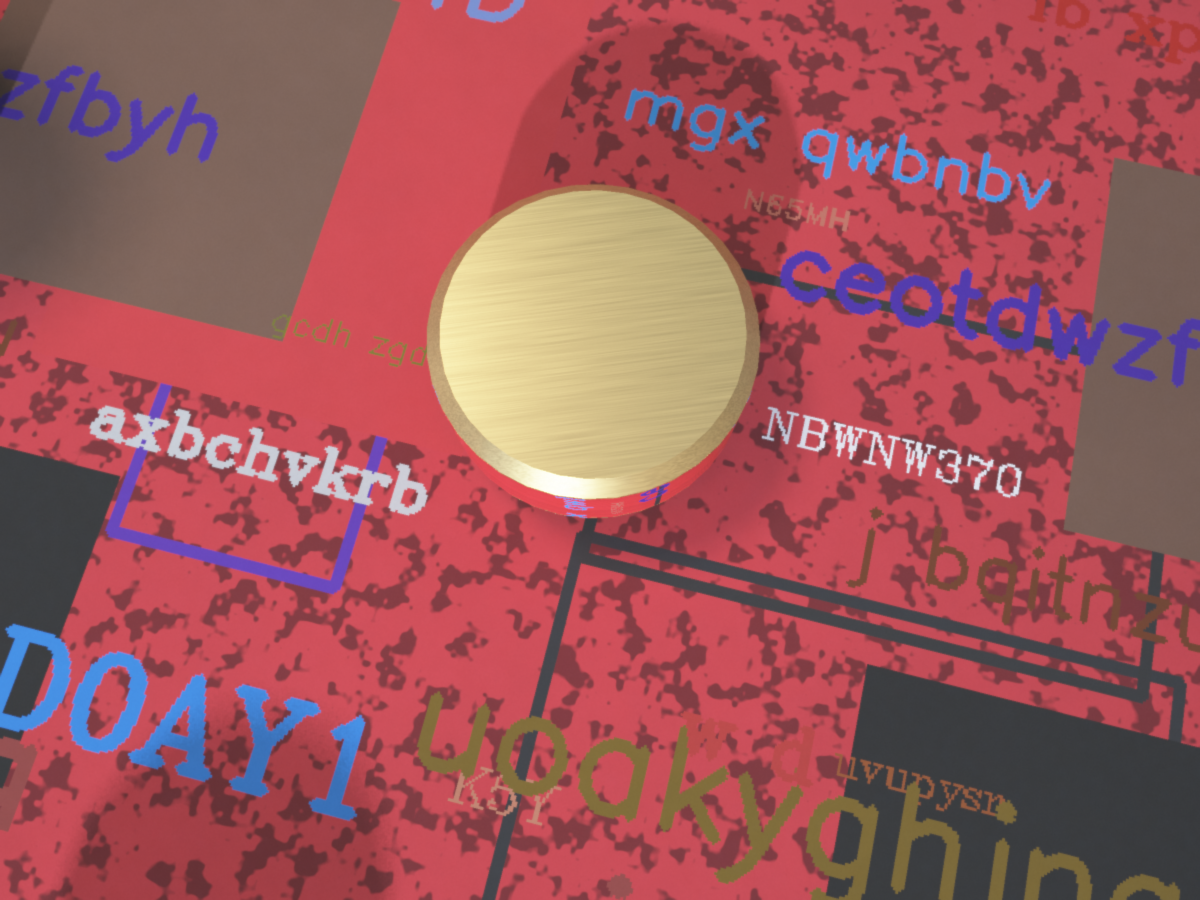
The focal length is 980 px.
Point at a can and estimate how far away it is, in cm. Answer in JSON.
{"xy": [593, 349], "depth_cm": 24.5}
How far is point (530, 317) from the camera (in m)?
0.247
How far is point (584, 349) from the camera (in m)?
0.245
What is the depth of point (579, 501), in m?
0.244
